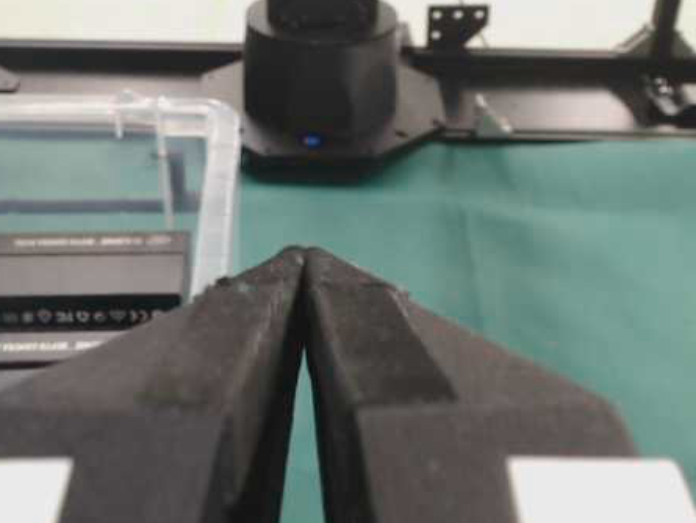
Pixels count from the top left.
the point at (272, 111) depth (centimeters):
77
depth of the point at (646, 254) (centimeters):
70
sensor-to-point at (623, 379) distance (centimeters):
58
distance camera to the point at (260, 100) (centimeters):
78
estimated depth of the point at (626, 298) (centimeters):
66
lens-to-point at (477, 268) distance (centimeters):
68
distance from the point at (646, 254) to the point at (330, 28) (centimeters):
28
